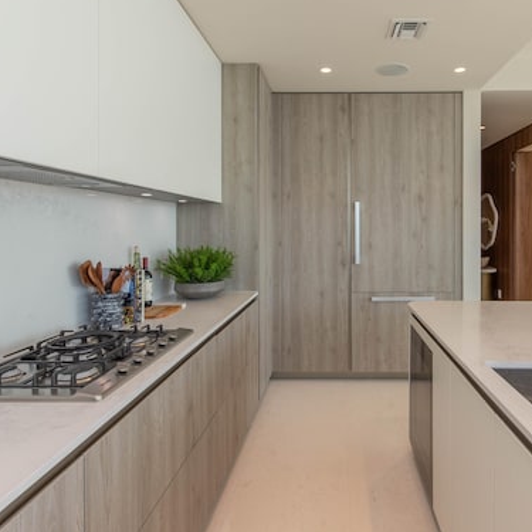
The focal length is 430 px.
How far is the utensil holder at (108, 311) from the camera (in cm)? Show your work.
Edges: (106, 293), (106, 330)
Actual size ~ 15.7 cm
Apparent size = 330 - 293 = 37 px
Distance = focal length * actual size / apparent size = 430 * 15.7 / 37 = 182.5 cm
